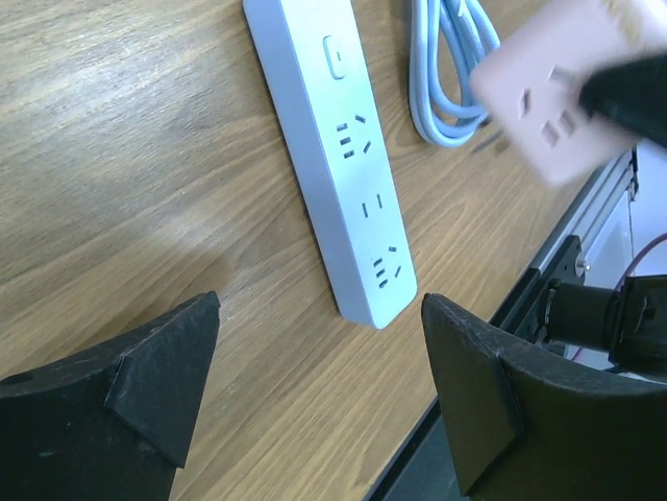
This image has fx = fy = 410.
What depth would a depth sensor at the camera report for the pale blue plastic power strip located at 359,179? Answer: 0.198 meters
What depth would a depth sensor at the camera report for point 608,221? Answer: 0.550 meters
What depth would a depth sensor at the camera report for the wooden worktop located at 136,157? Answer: 0.157 meters
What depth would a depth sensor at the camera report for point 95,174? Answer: 0.149 meters
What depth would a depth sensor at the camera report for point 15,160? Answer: 0.133 meters
